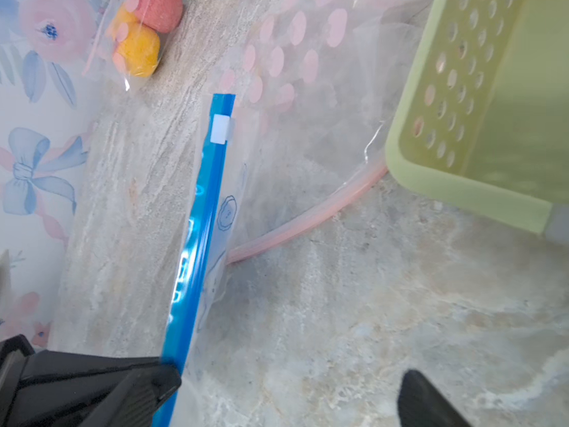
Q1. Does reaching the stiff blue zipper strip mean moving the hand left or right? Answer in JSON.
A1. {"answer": "left"}

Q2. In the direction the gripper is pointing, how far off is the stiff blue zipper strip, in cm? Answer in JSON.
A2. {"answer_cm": 9.4}

